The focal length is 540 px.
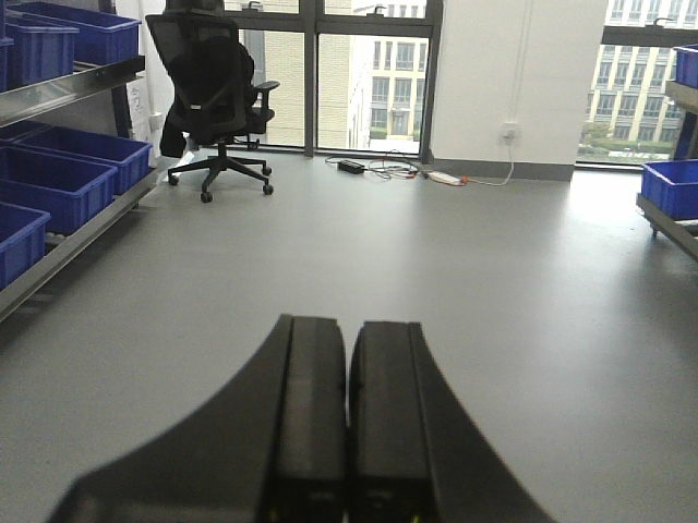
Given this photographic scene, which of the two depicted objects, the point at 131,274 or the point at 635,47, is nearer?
the point at 131,274

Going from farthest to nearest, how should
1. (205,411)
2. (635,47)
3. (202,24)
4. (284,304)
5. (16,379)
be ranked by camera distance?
(635,47) → (202,24) → (284,304) → (16,379) → (205,411)

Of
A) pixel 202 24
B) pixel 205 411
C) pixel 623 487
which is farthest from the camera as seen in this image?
pixel 202 24

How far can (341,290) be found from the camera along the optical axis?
6.801 feet

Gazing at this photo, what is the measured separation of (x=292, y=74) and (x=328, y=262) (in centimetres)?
181.5

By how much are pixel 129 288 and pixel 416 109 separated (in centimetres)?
226.8

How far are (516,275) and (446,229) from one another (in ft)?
1.641

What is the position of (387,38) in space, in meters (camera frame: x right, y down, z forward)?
(0.320, -1.275, 3.443)

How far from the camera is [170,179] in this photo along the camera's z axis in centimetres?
317.7

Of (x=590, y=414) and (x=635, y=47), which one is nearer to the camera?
(x=590, y=414)

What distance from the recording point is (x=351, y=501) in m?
0.076

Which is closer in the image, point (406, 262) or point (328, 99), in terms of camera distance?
point (406, 262)

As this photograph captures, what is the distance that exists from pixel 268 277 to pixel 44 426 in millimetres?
959

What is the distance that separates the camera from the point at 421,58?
3.439 m

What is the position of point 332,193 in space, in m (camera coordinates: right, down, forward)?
(-0.029, -0.262, 3.081)

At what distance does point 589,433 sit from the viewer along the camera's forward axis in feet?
4.693

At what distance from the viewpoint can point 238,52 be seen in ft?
9.076

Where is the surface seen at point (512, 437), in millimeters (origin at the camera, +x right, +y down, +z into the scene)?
(451, 512, 1407)

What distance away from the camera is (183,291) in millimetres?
2040

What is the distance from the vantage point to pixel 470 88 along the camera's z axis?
3.334 m

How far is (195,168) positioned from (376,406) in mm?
3213

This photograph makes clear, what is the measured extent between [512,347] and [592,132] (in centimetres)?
226.2

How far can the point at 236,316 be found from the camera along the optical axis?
1888 millimetres
